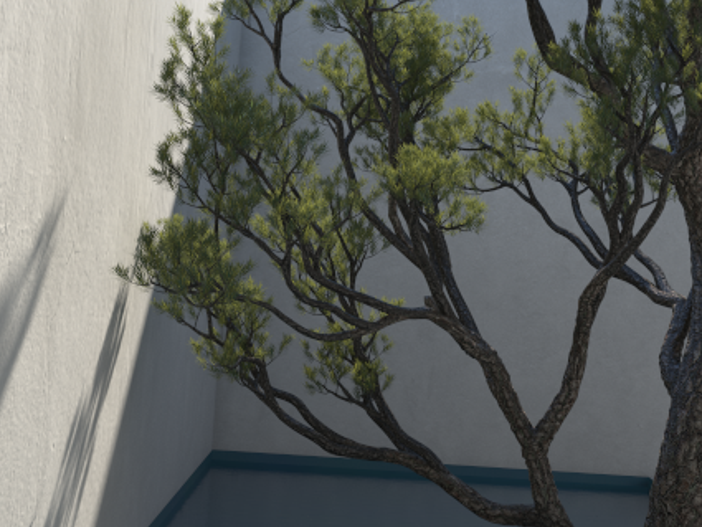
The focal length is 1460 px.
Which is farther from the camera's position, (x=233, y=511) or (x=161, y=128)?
(x=233, y=511)

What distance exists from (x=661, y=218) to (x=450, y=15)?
1449 mm

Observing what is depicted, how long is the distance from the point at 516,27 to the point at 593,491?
90.0 inches

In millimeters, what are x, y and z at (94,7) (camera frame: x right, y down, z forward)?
(-620, -622, 3559)

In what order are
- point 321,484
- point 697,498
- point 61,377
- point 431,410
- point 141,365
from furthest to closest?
point 431,410
point 321,484
point 141,365
point 697,498
point 61,377

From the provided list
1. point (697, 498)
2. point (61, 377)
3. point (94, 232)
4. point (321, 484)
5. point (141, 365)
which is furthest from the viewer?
point (321, 484)

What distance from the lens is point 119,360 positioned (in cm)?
429

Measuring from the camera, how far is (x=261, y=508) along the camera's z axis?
5.92 metres

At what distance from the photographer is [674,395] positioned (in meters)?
4.20

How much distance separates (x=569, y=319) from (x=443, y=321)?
335 centimetres

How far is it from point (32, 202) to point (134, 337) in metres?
1.52

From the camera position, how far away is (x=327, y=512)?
19.3 ft

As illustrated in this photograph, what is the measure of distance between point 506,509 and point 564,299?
296cm

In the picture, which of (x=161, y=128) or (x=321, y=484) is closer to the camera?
(x=161, y=128)

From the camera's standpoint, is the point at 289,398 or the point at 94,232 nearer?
the point at 94,232

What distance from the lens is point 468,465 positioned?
7176mm

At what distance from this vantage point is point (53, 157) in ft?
10.6

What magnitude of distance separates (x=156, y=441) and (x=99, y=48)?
6.28 ft

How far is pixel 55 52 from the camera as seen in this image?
10.4 feet

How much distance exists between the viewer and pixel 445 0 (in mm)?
7170

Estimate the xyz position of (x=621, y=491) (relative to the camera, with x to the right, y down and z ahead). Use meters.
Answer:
(1.29, 1.09, 6.96)

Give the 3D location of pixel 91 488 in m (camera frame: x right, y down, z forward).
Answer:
(-0.70, 0.60, 3.99)

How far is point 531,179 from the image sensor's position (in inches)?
282
